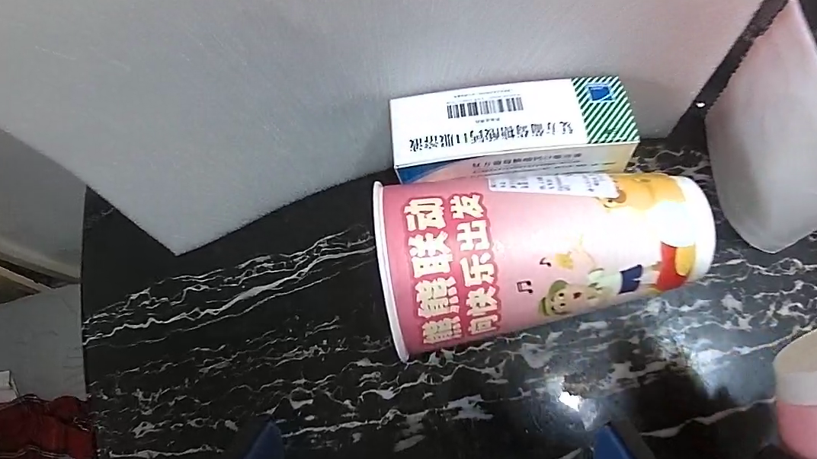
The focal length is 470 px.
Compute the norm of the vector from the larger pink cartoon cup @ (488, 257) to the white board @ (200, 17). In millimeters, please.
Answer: The distance is about 154 millimeters.
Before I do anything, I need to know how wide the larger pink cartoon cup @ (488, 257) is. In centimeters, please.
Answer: 6.9 centimeters or so.
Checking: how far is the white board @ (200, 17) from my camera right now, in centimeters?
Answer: Depth: 13.7 centimeters.
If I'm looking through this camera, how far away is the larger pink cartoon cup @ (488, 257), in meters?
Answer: 0.198 meters or so.
